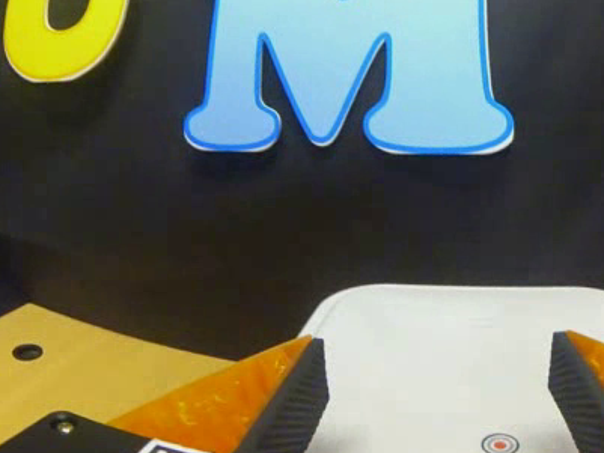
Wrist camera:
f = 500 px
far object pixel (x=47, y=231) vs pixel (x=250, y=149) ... pixel (x=47, y=231)
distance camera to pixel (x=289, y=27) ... 0.474 m
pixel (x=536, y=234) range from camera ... 0.487 m
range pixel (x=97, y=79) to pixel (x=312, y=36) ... 0.309 m
